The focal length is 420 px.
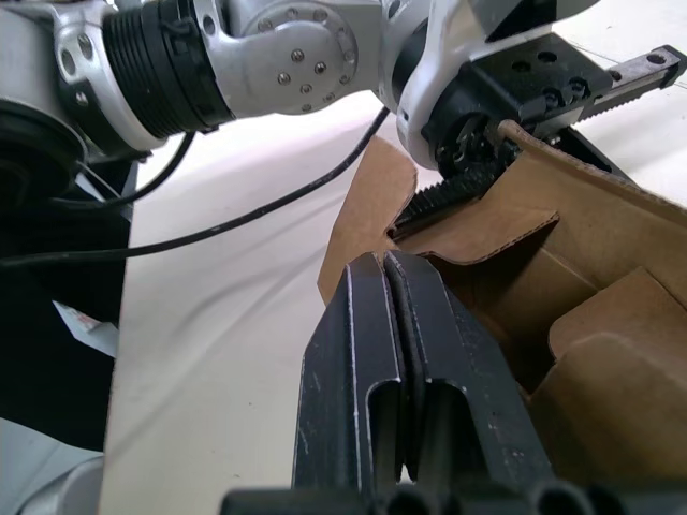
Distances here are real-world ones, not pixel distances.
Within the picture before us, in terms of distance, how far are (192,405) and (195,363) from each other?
25 millimetres

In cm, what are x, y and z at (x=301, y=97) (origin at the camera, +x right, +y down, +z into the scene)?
(-1.6, -6.7, 18.4)

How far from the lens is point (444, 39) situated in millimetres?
133

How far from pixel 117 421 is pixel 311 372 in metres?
0.195

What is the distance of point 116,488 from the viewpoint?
18.8 centimetres

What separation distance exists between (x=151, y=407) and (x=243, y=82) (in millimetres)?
166

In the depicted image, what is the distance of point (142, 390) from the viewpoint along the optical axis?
0.732 feet

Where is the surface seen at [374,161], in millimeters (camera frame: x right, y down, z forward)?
(10, -25, 117)

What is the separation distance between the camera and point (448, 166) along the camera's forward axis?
0.153 meters

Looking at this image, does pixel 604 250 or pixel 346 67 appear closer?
pixel 604 250

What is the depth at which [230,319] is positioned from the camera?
245mm

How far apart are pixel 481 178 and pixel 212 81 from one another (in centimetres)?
11.5

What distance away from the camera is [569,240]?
0.100m

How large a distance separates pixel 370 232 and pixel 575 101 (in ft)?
0.263

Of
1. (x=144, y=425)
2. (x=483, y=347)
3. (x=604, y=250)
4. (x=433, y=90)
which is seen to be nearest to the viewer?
(x=483, y=347)

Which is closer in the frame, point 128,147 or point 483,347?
point 483,347

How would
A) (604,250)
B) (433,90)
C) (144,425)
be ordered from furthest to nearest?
(144,425) > (433,90) > (604,250)

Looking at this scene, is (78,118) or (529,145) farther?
(78,118)

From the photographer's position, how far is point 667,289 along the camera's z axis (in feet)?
0.269

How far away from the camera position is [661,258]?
0.082m

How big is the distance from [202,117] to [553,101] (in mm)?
140

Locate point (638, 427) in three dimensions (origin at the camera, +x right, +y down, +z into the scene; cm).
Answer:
(5.0, 2.9, 6.8)

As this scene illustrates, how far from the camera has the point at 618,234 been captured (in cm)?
8.9
